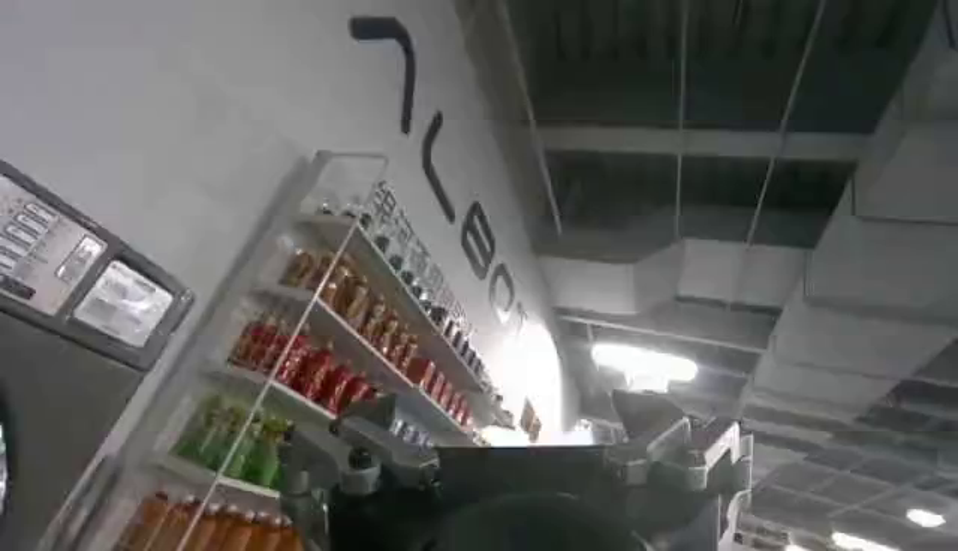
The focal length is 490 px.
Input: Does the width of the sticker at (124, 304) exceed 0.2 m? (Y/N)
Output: N
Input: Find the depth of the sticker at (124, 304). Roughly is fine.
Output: 0.58 m
